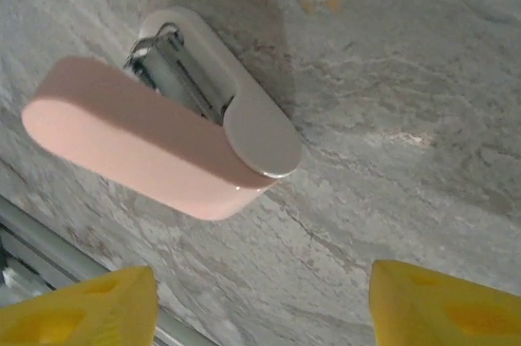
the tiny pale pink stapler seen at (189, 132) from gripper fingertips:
4.0 centimetres
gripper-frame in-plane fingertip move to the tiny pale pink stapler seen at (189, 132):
1.8 centimetres to the left / 2.7 centimetres up
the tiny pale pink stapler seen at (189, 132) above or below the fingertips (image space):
above
